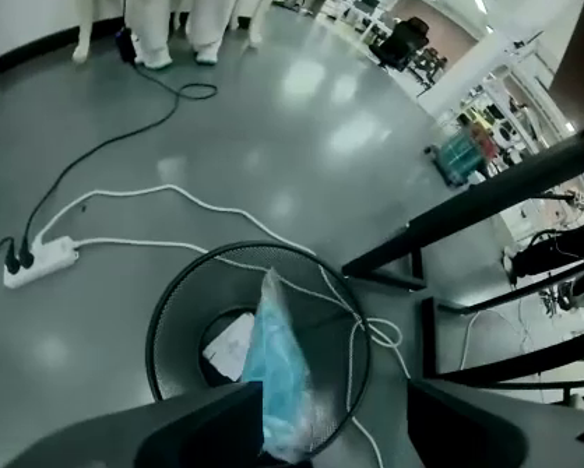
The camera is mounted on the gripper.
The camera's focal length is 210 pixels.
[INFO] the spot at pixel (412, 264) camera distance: 704 millimetres
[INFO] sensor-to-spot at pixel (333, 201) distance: 724 millimetres
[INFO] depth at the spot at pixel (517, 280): 1158 millimetres
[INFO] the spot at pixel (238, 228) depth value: 554 millimetres
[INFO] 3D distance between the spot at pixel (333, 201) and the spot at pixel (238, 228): 337 millimetres
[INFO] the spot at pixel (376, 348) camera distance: 505 millimetres
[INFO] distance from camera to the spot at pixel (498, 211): 269 millimetres
